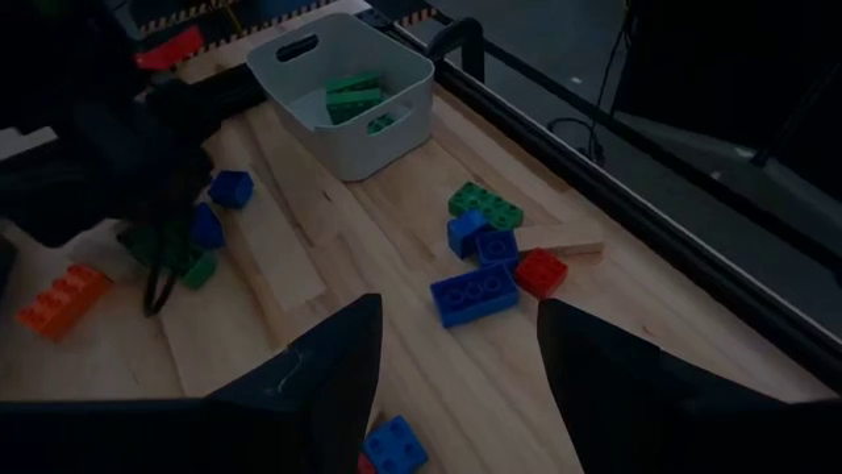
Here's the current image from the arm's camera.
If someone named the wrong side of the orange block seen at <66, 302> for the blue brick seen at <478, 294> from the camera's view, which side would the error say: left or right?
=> left
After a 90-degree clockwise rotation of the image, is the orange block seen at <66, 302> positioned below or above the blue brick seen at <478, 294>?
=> above
